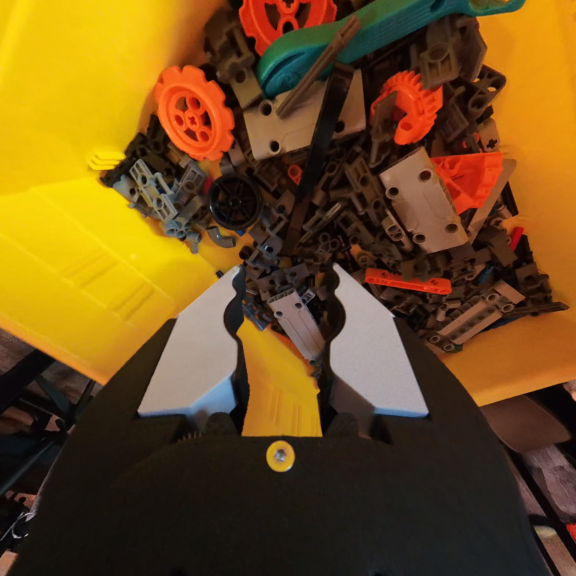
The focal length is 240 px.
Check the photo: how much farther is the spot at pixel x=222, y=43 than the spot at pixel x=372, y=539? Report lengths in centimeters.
6.2 cm
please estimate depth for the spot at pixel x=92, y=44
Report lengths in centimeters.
7.9 cm
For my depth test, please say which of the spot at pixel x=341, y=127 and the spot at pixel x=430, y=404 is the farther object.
The spot at pixel x=341, y=127
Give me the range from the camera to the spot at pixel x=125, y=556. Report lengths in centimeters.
3.8 cm
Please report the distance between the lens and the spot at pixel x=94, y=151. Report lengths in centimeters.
12.4 cm
